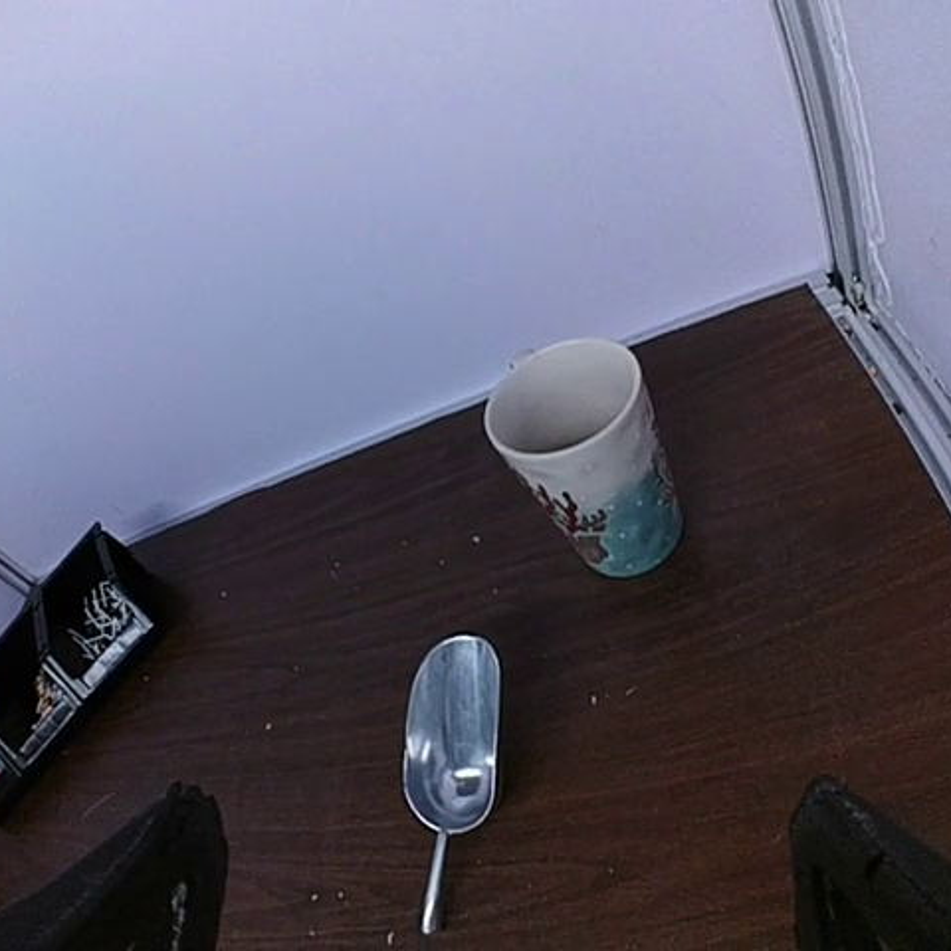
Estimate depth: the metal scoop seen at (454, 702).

That's 0.378 metres.

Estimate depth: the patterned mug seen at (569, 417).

That's 0.416 metres.

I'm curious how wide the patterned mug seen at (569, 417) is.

0.079 metres, roughly.

